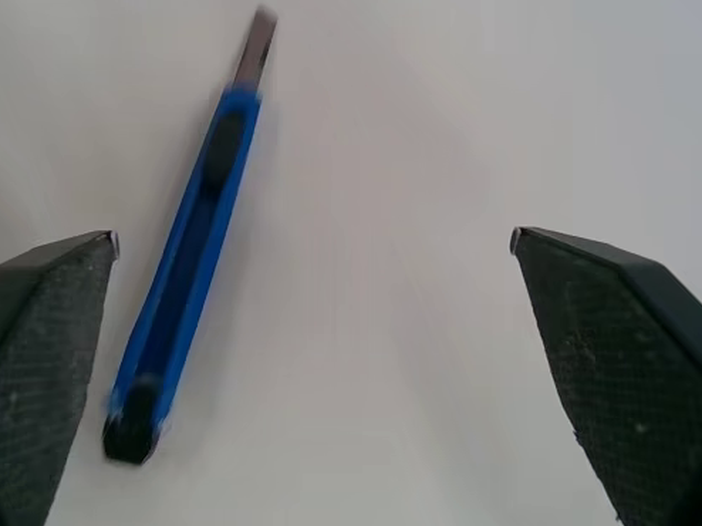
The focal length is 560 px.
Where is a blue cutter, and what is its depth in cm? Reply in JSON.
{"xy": [144, 391], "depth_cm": 13.5}
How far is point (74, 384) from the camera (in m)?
0.083
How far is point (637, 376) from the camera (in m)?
0.069
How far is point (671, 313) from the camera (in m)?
0.066
